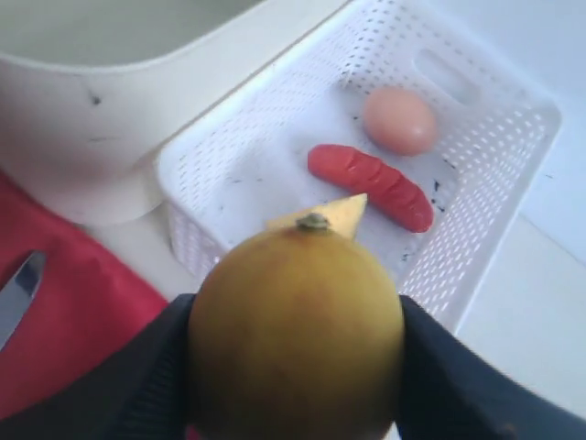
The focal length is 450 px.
| the yellow lemon at pixel (298, 321) / the egg at pixel (397, 119) distance | 25.2 centimeters |
| closest between the egg at pixel (397, 119) and the spot at pixel (200, 239) | The spot at pixel (200, 239) |
| the spot at pixel (499, 121) camera distance | 30.4 centimeters |
| range to the spot at pixel (433, 181) | 33.8 centimeters |
| the yellow lemon at pixel (298, 321) observed depth | 8.6 centimeters |
| the spot at pixel (154, 80) observed depth | 15.4 centimeters |
| 3D dist the spot at pixel (433, 181) to the spot at pixel (200, 239) | 20.5 centimeters |
